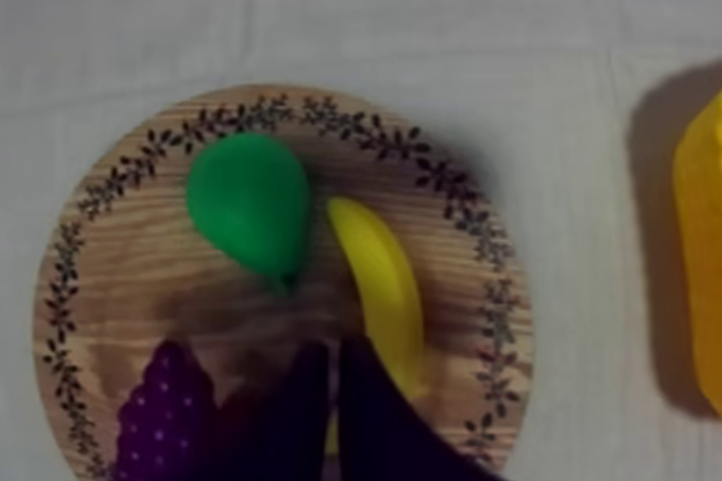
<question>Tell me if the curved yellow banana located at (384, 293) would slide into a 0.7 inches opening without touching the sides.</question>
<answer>No</answer>
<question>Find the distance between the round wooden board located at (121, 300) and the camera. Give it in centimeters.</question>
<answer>34.4</answer>
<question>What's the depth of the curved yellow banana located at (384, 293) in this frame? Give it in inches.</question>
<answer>11.8</answer>
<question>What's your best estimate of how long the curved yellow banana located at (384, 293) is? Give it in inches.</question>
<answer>4.1</answer>
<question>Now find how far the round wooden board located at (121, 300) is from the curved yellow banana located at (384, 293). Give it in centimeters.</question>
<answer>16.2</answer>
